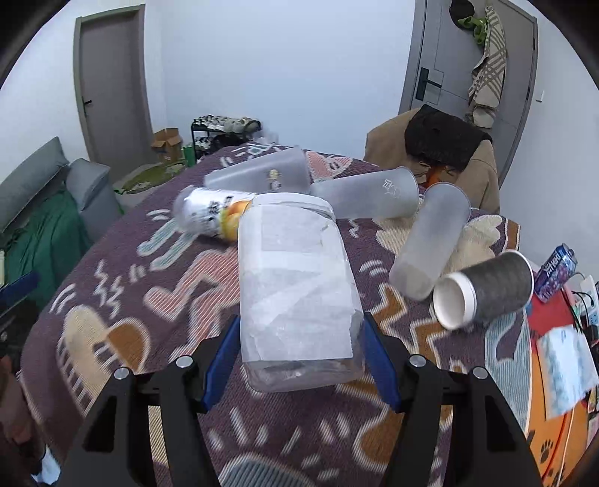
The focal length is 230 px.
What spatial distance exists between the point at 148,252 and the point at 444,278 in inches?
14.89

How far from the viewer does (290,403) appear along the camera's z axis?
0.169 metres

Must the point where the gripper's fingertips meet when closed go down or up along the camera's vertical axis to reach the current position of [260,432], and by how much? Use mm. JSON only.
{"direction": "down", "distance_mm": 110}

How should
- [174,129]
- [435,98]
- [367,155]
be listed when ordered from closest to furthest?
1. [367,155]
2. [435,98]
3. [174,129]

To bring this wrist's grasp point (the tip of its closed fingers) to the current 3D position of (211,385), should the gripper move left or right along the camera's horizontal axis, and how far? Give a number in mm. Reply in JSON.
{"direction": "left", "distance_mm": 31}

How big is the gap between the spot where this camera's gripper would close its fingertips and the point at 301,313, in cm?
3.8

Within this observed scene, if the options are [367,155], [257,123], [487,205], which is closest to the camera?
[487,205]

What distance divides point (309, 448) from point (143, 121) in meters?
2.916

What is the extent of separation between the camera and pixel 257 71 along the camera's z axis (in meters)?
1.339

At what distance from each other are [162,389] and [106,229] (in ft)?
5.688

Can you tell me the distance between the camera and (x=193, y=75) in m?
1.477

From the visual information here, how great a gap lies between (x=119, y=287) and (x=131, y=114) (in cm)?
258.3

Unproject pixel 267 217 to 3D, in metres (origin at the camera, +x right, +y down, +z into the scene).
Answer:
(-0.017, -0.021, 0.122)

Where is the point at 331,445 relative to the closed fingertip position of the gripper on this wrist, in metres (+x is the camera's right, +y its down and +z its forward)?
(0.025, 0.121, 0.014)

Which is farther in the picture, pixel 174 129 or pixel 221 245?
pixel 174 129

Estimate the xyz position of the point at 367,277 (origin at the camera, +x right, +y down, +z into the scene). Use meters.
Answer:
(0.083, 0.025, 0.272)

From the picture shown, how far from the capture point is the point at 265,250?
110 millimetres

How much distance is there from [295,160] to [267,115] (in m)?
1.638

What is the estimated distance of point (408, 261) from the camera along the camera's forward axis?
0.232 metres

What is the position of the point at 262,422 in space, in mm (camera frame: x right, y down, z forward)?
(-31, 139, 155)

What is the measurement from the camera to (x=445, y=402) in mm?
54

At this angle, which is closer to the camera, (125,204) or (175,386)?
(175,386)

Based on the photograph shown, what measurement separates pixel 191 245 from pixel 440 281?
317 mm

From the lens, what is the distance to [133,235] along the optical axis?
284 millimetres

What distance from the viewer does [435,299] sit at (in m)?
0.239

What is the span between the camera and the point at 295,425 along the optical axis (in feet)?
0.510

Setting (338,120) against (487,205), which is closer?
(487,205)
